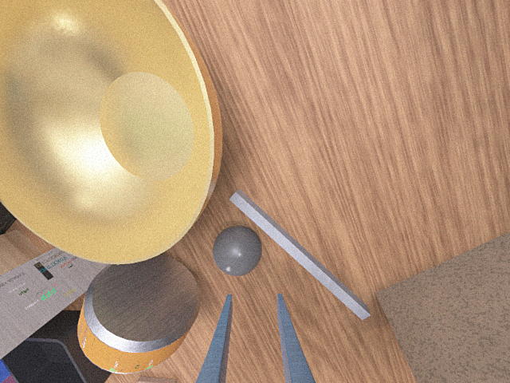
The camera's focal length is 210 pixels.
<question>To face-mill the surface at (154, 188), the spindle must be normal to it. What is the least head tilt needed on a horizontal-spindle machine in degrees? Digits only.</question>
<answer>54</answer>
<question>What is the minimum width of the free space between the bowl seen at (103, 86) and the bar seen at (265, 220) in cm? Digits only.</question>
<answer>2.4</answer>
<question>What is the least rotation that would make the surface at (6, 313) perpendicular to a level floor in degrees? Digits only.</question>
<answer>0</answer>
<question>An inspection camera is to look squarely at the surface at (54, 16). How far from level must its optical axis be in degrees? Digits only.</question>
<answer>29</answer>
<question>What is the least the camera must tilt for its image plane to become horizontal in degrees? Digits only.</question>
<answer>21</answer>
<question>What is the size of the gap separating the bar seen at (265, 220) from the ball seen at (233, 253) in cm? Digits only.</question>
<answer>0.5</answer>
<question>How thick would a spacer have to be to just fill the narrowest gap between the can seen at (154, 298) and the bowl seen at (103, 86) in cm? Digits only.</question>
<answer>2.4</answer>
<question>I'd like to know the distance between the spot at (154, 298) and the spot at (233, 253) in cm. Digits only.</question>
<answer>7.6</answer>
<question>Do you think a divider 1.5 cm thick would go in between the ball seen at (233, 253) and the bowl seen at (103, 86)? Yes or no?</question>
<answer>yes</answer>
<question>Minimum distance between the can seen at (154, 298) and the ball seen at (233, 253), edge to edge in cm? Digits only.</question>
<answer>3.8</answer>
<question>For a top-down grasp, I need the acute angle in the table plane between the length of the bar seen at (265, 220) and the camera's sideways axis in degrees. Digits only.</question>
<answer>42</answer>
